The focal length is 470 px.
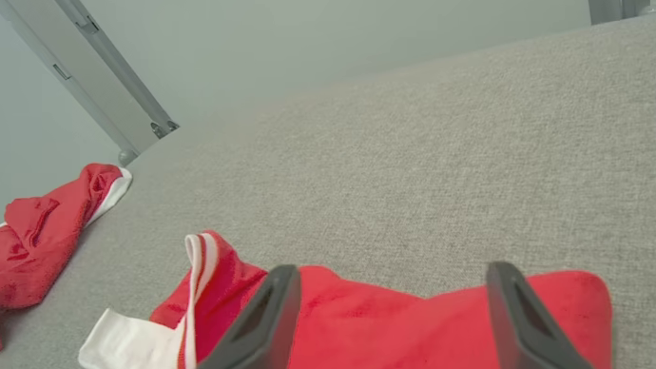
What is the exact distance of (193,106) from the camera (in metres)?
1.150

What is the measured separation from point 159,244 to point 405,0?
1.757ft

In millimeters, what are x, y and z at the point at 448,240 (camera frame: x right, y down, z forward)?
(59, 27, 221)

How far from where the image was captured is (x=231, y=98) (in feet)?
3.504

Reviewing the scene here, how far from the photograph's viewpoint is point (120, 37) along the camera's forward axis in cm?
110.9

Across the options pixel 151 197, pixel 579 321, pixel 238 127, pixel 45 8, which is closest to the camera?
pixel 579 321

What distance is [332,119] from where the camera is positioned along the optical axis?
408mm

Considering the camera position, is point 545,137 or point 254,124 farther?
point 254,124

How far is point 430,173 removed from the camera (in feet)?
0.886

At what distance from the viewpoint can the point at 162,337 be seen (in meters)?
0.221

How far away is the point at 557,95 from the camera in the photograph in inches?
10.86

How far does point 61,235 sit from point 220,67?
2.076 ft

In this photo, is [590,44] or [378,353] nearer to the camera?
[378,353]

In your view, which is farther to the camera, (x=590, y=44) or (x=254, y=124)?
(x=254, y=124)

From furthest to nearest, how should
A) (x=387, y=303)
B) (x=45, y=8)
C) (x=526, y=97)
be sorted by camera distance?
(x=45, y=8) → (x=526, y=97) → (x=387, y=303)

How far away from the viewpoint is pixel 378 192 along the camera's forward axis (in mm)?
281

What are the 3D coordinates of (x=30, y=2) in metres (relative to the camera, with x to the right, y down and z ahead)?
(-0.602, -0.368, 1.046)

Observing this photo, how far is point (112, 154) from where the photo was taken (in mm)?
1138

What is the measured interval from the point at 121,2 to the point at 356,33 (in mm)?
529

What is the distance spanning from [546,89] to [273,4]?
2.142ft

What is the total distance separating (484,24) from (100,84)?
2.822 feet

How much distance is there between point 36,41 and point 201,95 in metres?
0.330

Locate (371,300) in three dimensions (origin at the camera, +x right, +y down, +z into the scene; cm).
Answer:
(1.8, 4.7, 18.7)
